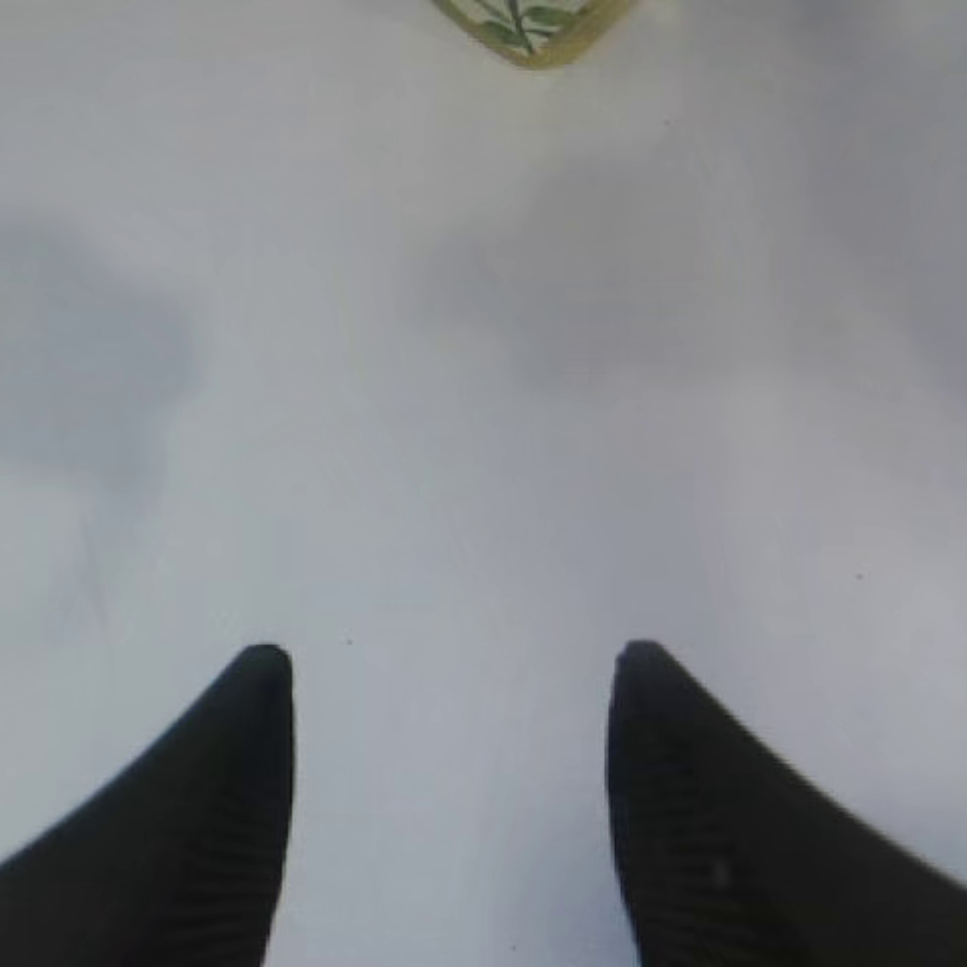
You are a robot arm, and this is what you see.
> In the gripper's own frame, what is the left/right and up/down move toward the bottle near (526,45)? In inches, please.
It's 0.7 in to the right and 3.1 in up.
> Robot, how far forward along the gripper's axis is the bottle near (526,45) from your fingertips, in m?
Close to 0.157 m.
